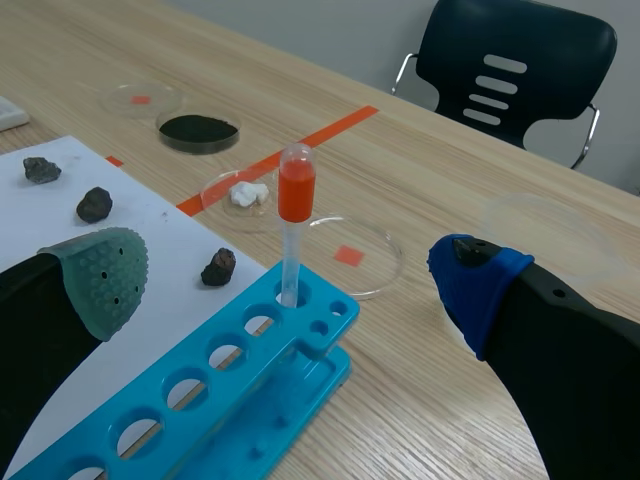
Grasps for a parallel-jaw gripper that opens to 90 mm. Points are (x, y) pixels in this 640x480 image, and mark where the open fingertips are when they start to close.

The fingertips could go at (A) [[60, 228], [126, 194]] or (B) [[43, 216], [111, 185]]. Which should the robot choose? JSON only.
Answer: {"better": "A", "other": "slips"}

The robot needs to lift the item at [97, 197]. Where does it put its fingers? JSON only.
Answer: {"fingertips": [[62, 218], [127, 204]]}

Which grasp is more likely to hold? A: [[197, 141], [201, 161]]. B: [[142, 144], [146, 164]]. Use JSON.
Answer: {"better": "A", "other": "misses"}

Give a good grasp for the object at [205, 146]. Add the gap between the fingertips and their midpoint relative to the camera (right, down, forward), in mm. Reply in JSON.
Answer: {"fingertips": [[196, 166], [197, 137]], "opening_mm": 55, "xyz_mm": [-133, -89, 400]}

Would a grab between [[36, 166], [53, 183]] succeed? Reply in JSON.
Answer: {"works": true}

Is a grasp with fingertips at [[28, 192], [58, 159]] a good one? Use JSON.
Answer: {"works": true}

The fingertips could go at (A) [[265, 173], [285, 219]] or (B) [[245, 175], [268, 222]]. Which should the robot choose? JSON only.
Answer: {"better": "B", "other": "slips"}

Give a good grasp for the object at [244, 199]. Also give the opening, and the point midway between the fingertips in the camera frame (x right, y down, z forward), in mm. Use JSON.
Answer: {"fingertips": [[212, 196], [282, 200]], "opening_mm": 63, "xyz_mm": [-71, -35, 356]}

